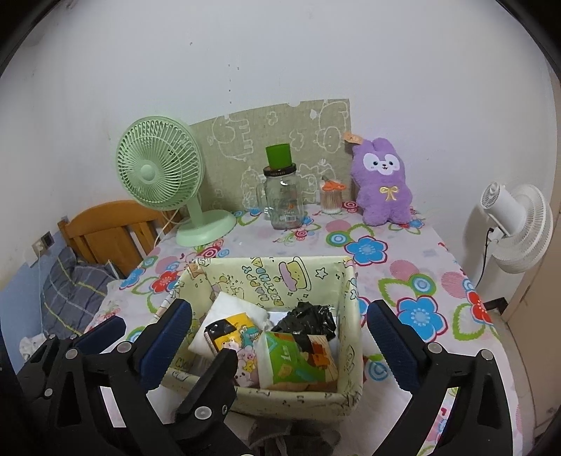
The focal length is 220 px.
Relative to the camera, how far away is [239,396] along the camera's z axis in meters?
0.116

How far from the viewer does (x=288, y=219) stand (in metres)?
0.471

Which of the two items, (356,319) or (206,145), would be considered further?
(206,145)

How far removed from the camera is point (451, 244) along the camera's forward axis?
1.962 ft

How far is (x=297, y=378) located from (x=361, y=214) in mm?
427

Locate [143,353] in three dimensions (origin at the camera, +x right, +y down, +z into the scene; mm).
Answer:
(-51, 43, 62)

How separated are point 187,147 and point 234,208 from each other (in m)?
0.297

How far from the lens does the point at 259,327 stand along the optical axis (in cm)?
24.0

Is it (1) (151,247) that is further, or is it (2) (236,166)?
(1) (151,247)

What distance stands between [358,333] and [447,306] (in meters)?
0.206

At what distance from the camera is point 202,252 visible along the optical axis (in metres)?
0.469

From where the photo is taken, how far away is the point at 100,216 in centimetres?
68.4

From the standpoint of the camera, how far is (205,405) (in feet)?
0.216

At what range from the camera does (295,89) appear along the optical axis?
17.33 inches

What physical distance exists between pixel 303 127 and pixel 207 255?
1.273 ft

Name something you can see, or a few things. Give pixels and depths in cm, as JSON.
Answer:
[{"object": "green tissue pack", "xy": [295, 361], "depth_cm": 16.4}, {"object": "yellow cartoon packet", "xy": [234, 330], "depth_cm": 19.8}, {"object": "cotton swab pot", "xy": [331, 200], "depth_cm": 50.3}, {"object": "purple plush rabbit", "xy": [384, 185], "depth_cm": 41.8}, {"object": "wooden headboard", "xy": [105, 231], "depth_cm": 72.5}, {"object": "green desk fan", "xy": [157, 175], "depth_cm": 36.1}]

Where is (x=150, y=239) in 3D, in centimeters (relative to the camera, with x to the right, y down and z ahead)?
(-48.4, -0.5, 71.0)

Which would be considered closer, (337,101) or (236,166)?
(337,101)
